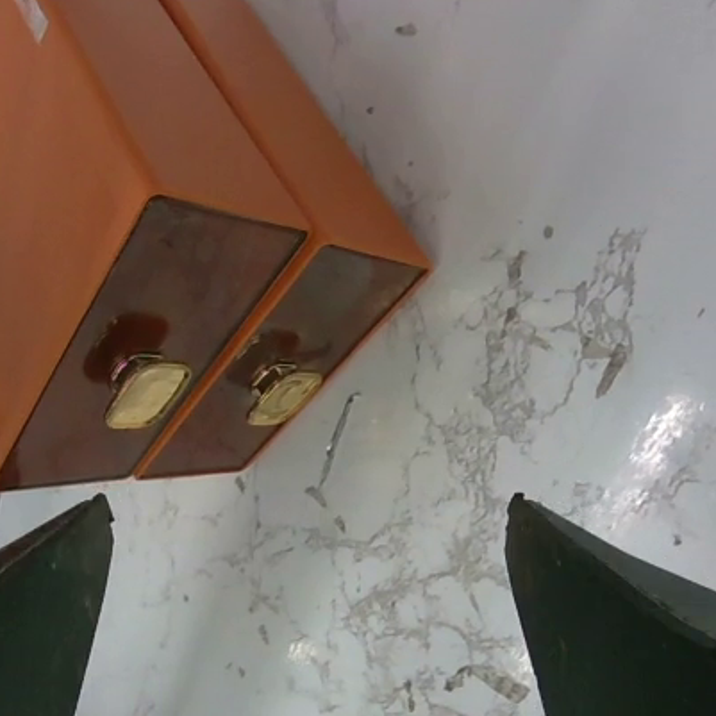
In the left-right direction, the gold knob near (147, 384) is displaced from the claw by 2.5 inches to the left.
In this image, the depth of the gold knob near (147, 384) is roughly 10.6 inches.
